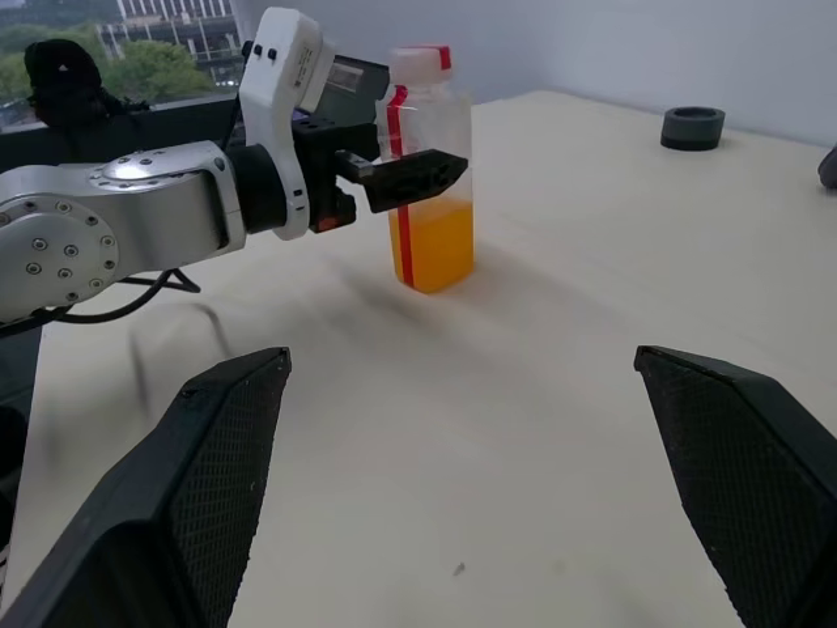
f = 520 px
how long is the white cap located at column 413, row 64
1) 0.062 m 2) 0.037 m 3) 0.022 m 4) 0.013 m
2
